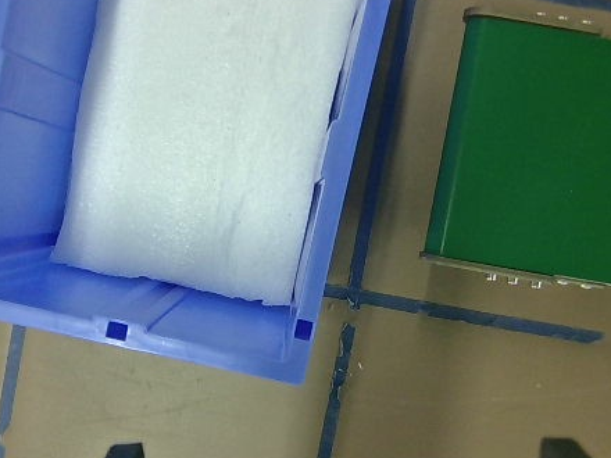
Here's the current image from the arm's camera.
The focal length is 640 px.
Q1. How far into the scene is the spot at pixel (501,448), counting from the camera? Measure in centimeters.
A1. 47.9 centimeters.

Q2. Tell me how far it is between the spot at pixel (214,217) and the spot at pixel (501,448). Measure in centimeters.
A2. 27.1 centimeters.

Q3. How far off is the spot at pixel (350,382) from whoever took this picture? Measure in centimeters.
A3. 47.5 centimeters.

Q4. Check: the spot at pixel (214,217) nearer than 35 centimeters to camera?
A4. No.

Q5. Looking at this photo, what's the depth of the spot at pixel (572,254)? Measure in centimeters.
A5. 40.1 centimeters.

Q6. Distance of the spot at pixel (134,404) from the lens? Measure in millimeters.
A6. 475 millimeters.

